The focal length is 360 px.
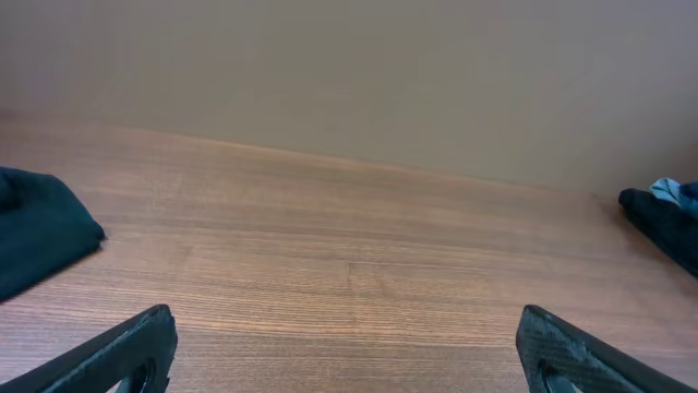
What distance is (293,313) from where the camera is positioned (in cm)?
31.0

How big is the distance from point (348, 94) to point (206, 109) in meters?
0.23

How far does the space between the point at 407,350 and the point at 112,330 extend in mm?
267

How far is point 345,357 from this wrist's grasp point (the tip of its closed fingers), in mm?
210

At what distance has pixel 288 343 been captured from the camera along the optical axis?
28.4 cm

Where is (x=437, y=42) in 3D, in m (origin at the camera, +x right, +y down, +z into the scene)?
(0.133, -0.235, 0.533)

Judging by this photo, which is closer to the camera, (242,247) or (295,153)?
(242,247)

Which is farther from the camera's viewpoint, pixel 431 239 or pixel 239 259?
pixel 431 239

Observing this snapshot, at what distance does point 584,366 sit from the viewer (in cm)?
6.9

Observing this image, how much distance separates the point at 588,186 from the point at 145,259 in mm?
776

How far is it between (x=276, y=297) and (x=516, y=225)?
1.285 feet

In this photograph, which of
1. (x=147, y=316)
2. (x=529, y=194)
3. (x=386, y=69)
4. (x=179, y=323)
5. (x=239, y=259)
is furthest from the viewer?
(x=529, y=194)

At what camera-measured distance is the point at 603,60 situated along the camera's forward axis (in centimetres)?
57.3

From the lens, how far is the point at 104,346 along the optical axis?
0.07m

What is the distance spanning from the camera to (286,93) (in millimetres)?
554

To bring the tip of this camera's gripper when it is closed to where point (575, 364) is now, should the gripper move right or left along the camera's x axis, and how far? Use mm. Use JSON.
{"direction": "right", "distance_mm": 47}

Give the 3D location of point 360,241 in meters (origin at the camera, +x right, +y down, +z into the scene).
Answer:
(0.012, 0.053, 0.422)

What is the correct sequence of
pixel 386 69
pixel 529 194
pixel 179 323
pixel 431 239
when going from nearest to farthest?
pixel 179 323
pixel 431 239
pixel 386 69
pixel 529 194

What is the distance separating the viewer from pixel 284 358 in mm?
271

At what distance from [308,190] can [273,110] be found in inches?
6.21

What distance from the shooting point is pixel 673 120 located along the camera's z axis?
645mm

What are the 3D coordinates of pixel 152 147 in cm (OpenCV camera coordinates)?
(-29.0, -7.2, 51.5)

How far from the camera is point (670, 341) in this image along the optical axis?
0.38 metres

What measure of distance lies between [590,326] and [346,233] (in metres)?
0.28

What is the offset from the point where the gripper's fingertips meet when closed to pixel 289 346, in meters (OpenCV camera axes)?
(-0.047, 0.085, 0.186)

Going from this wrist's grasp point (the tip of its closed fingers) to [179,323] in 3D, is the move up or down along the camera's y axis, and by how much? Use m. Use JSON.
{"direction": "down", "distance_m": 0.066}

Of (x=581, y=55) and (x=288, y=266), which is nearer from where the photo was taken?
(x=288, y=266)
